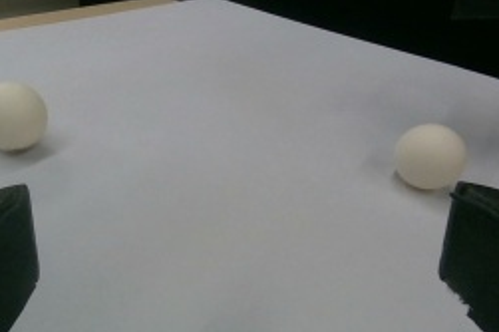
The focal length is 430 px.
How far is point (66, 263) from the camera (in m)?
0.192
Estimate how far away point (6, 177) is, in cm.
23.6
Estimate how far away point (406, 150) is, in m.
0.258
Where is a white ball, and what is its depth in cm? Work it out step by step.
Position in the image: (430, 152)
Edges: (431, 124), (431, 187)
Span in the image = 187 − 124 = 63 px
Real span ≈ 3.8 cm
Distance from the camera = focal length × real span ÷ span in the image = 430 × 3.8 ÷ 63 = 25.9 cm
